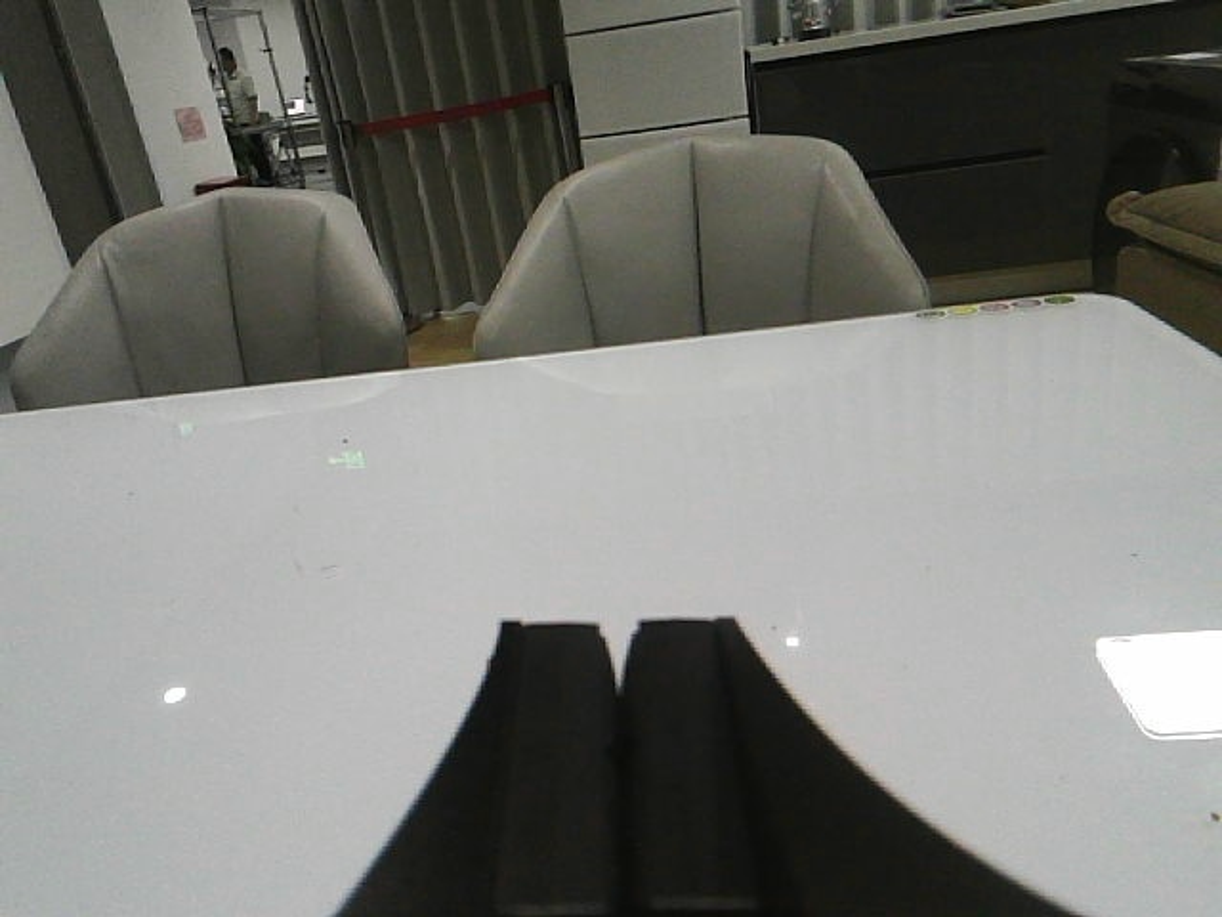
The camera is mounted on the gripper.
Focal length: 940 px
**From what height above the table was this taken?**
26.9 centimetres

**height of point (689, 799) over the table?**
20.3 centimetres

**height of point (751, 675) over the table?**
20.5 centimetres

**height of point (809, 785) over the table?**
20.6 centimetres

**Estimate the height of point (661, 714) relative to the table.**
20.4 centimetres

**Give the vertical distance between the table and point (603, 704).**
20.6 centimetres

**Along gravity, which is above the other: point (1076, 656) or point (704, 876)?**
point (704, 876)

